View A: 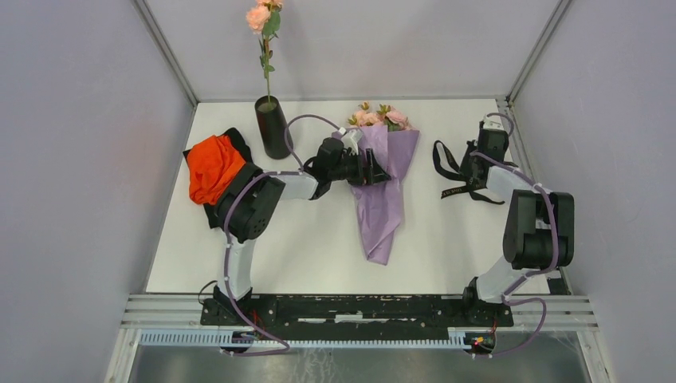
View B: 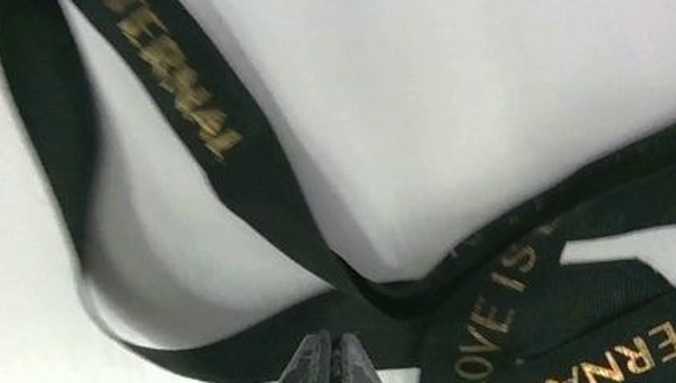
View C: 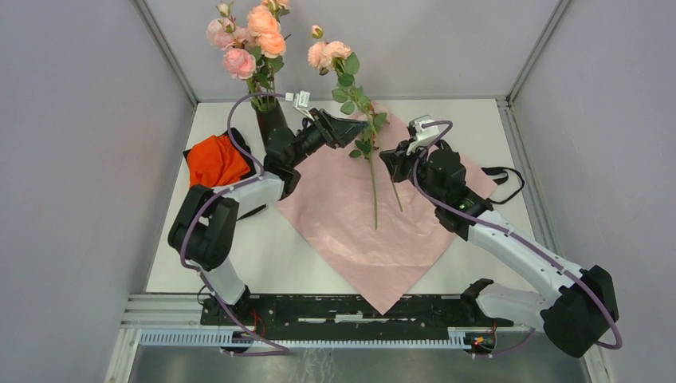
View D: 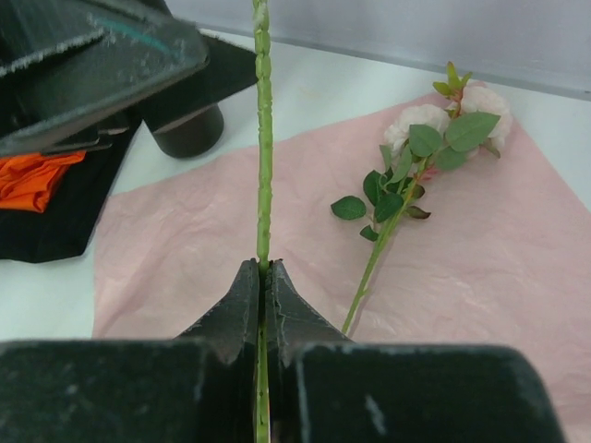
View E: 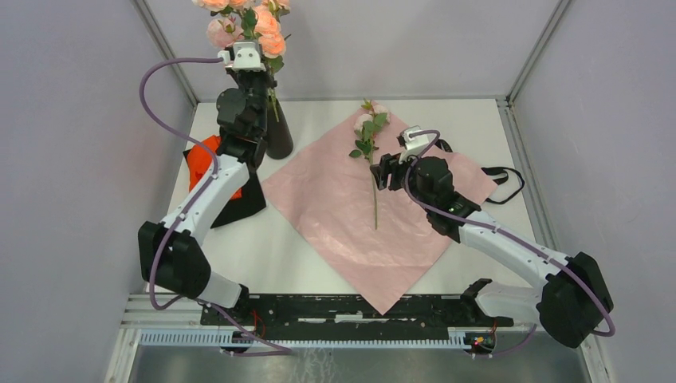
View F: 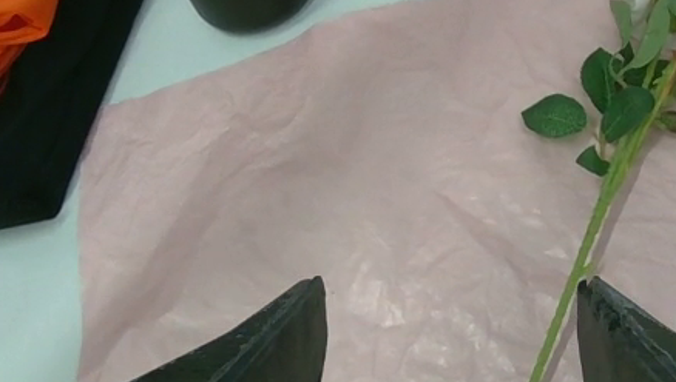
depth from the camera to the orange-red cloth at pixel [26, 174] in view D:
50.0cm
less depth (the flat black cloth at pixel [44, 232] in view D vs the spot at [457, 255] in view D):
the spot at [457, 255] in view D
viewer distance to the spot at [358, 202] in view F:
40.5cm
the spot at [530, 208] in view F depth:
36.9cm
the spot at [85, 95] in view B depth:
20.4cm
